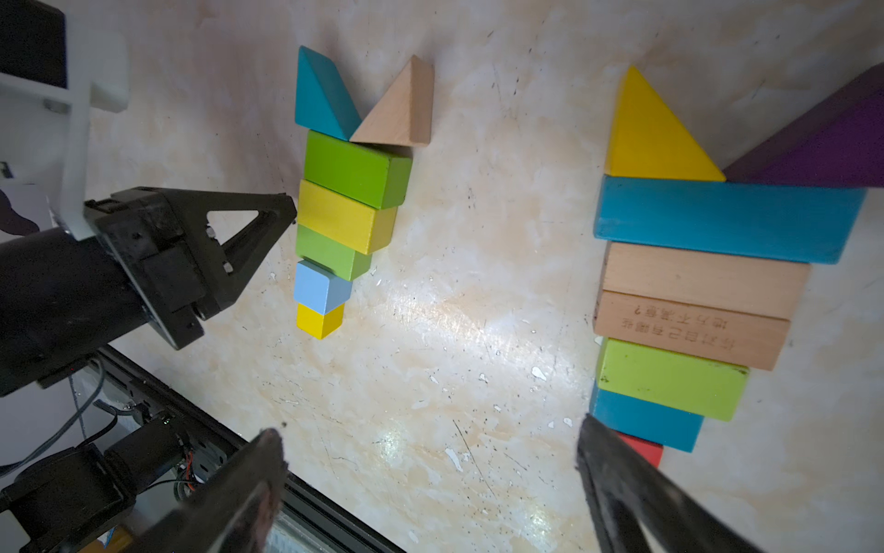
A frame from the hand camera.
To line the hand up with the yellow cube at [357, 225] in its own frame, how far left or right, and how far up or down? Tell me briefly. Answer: Go 49 mm left and 23 mm up.
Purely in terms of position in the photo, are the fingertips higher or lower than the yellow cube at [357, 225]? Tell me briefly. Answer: The fingertips are lower in the photo.
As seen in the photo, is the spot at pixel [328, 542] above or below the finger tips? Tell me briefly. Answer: The spot at pixel [328, 542] appears below the finger tips in the photo.
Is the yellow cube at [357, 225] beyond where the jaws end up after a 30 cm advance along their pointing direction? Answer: No.
